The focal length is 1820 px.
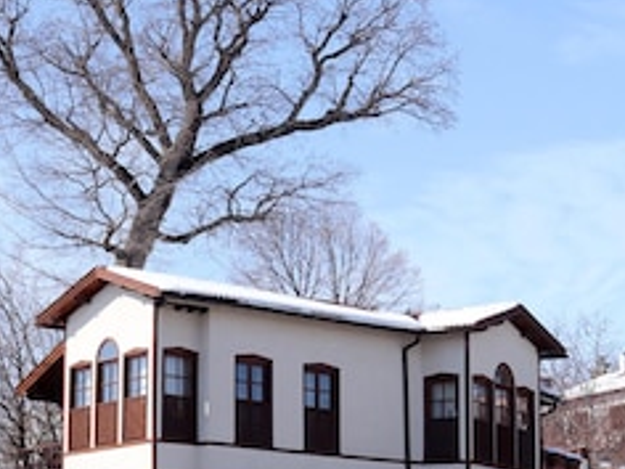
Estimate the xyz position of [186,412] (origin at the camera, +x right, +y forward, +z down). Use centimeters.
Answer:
(-251, 3609, 353)

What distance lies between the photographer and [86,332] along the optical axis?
3842 centimetres

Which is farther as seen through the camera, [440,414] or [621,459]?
[621,459]

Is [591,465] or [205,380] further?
[591,465]

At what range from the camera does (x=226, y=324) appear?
36.7m

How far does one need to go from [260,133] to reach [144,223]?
13.0 feet

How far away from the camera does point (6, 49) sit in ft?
156

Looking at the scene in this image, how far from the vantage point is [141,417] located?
36.1m

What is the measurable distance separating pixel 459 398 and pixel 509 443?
6.95 feet

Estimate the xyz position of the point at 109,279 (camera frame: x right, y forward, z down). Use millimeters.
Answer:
(-4146, 37063, 920)

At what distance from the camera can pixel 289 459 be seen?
37043 mm

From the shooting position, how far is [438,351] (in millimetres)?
39937

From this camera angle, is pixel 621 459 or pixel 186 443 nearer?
pixel 186 443

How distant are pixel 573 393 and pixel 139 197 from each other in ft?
105

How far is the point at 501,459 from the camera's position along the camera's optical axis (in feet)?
132

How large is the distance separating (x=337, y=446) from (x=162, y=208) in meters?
11.5

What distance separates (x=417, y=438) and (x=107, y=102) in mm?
13631

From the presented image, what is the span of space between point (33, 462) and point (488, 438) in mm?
15146

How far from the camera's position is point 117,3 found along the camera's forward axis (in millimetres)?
47639

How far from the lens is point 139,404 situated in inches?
1427

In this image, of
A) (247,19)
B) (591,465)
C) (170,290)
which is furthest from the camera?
(591,465)

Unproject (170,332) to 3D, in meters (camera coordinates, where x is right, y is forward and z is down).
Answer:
(-2.83, 36.20, 1.96)

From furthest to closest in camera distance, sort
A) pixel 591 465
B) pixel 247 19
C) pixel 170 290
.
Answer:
pixel 591 465 > pixel 247 19 > pixel 170 290
